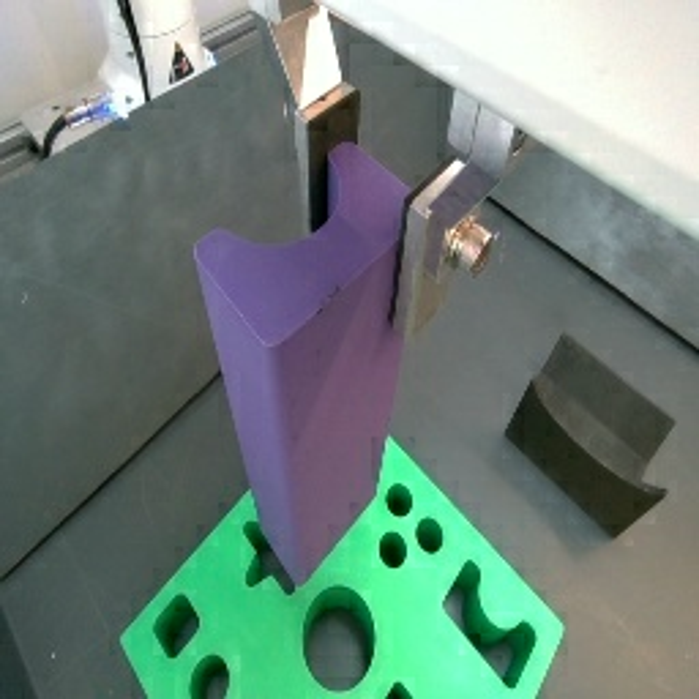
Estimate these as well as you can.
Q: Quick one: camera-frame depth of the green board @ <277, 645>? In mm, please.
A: 301 mm.
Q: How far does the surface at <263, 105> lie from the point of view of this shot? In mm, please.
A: 409 mm.
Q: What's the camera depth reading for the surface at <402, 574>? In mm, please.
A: 325 mm.
